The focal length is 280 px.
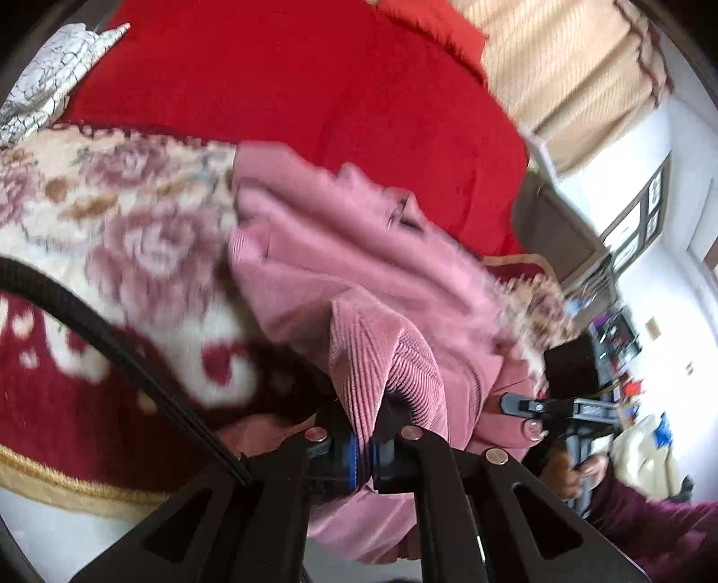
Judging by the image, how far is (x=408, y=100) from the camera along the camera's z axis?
1.690 ft

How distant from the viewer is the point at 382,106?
0.499m

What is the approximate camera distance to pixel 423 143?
0.574m

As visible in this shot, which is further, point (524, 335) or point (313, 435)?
point (524, 335)

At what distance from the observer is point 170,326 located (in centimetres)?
14.6

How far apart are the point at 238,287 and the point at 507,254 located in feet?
2.971

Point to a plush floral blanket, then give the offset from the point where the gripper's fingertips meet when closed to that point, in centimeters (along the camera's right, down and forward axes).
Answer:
(134,241), offset (-17.7, -8.8, 2.8)

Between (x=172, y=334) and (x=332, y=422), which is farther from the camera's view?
(x=172, y=334)

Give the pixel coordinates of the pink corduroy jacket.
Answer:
[359,286]

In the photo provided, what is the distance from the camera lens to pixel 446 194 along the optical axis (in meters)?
0.644

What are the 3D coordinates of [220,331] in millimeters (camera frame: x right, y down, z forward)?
(-91, 15, 165)

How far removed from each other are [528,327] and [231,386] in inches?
27.43

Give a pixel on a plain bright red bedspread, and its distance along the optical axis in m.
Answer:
(292, 90), 0.402 m

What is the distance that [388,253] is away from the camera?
23.2cm

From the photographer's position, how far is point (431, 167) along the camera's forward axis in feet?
1.983

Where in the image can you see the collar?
[404,213]

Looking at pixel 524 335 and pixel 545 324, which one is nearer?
pixel 524 335

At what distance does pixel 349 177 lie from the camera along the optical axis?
1.332 ft

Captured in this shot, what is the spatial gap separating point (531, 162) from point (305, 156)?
1.105 metres

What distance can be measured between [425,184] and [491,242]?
35.3 centimetres

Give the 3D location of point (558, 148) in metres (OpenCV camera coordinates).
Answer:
(1.079, -0.862, 0.986)
